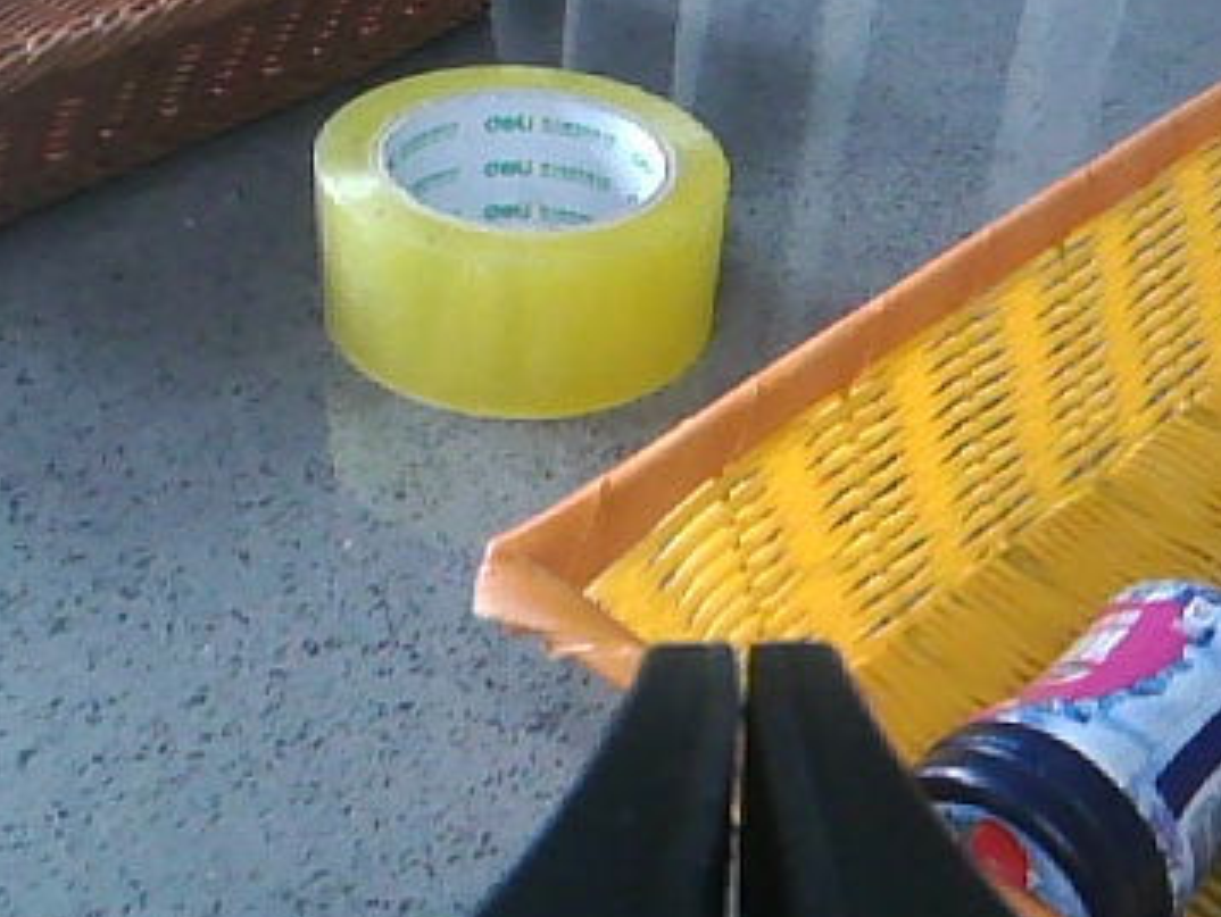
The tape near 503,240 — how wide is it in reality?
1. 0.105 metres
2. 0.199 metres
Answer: 1.
